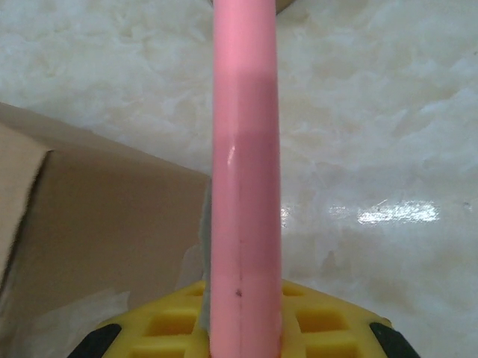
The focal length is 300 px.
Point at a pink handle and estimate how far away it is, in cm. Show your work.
Location: (246, 294)
Endpoints: (213, 179), (279, 179)
Size in the image = 279 - 213 = 66 px
True size ≈ 1.2 cm
Depth = focal length · true size / size in the image = 300 · 1.2 / 66 = 5.5 cm
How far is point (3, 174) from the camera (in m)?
0.068
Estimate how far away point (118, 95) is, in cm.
25.9
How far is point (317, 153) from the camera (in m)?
0.217
